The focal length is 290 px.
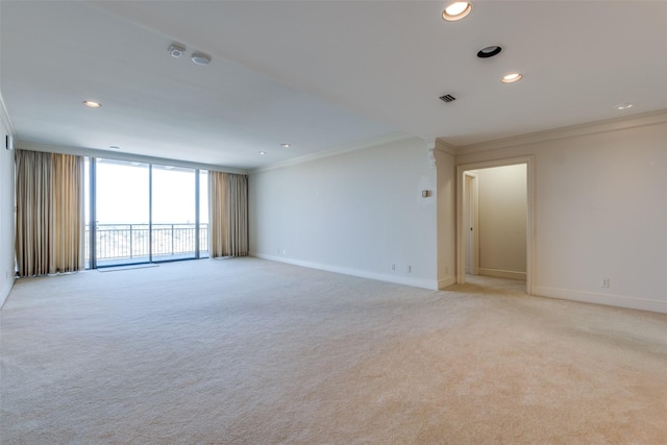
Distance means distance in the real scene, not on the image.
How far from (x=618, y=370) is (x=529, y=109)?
261 cm

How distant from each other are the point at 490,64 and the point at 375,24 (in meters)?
1.09

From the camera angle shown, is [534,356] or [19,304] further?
[19,304]

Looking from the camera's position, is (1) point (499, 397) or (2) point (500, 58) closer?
(1) point (499, 397)

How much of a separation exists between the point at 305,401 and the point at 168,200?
747cm

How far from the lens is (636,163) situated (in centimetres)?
354

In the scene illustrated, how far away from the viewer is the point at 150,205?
7.18 m

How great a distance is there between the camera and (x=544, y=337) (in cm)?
275

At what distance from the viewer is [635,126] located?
11.5 ft

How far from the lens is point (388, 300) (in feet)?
13.1

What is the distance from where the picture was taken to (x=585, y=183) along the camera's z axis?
3848mm

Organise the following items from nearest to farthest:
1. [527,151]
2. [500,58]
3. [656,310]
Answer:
[500,58], [656,310], [527,151]

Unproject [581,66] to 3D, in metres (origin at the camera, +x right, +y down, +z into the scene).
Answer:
(1.95, -1.23, 2.31)

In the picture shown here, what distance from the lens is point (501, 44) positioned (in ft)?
6.57

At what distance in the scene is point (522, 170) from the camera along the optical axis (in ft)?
18.1

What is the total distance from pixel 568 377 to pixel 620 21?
233 centimetres

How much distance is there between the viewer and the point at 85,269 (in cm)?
619

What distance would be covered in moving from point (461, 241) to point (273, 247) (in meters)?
4.67

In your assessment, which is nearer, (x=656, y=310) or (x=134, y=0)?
(x=134, y=0)

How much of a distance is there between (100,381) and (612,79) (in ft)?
15.4

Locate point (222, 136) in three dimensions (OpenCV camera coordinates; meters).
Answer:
(-1.89, -1.47, 4.99)

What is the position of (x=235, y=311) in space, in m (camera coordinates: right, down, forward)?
(-1.20, 1.08, 3.56)

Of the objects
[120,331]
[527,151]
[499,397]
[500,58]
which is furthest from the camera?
[527,151]
